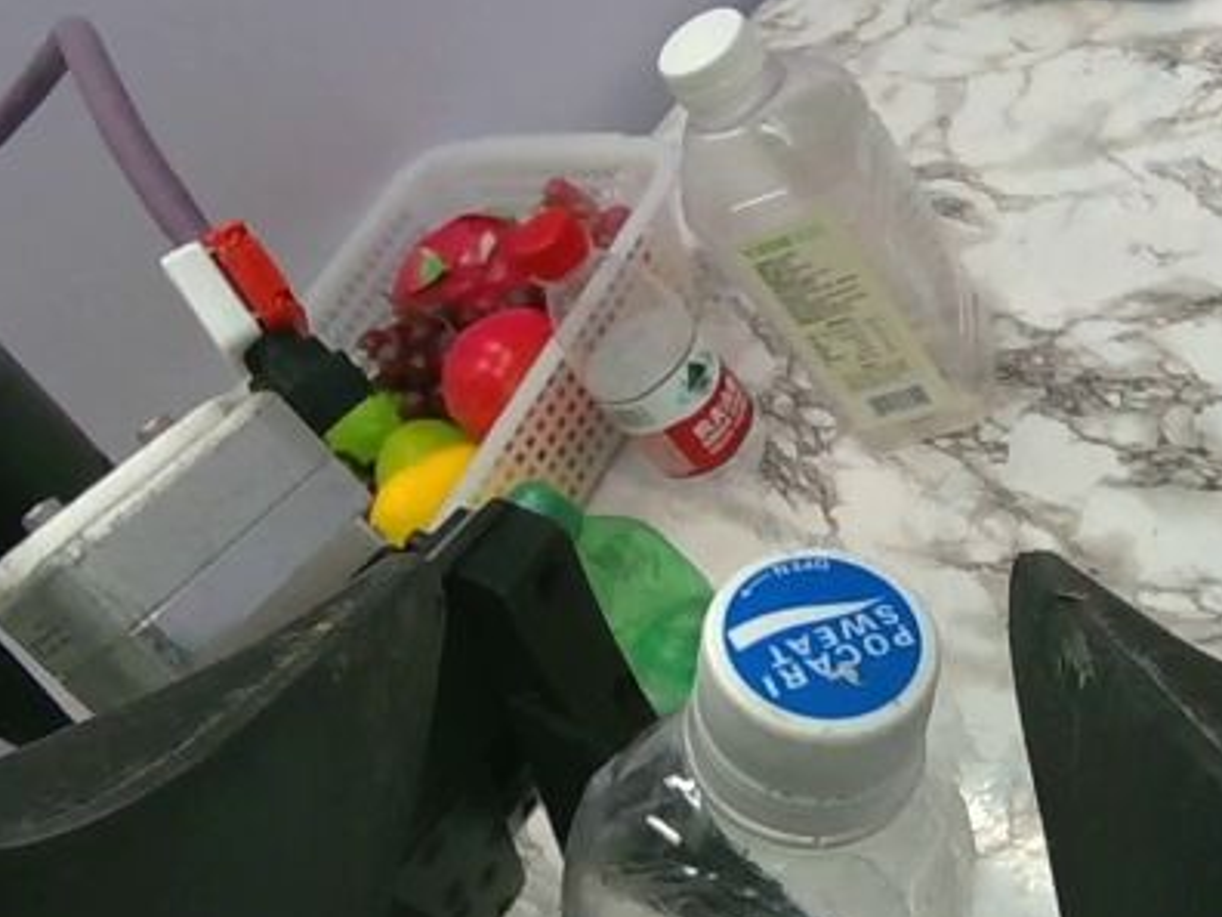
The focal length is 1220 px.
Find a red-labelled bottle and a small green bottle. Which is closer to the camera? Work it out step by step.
Red-labelled bottle: at (634, 347), depth ≈ 57.8 cm
Small green bottle: at (655, 594), depth ≈ 50.0 cm
Depths: 50.0 < 57.8
Answer: small green bottle
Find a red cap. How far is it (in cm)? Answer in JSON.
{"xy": [553, 245], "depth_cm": 54.2}
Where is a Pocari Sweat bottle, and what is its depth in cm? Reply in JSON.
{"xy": [773, 850], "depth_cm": 16.3}
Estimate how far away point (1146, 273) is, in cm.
59.5
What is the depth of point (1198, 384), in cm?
54.3
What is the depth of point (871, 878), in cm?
16.8
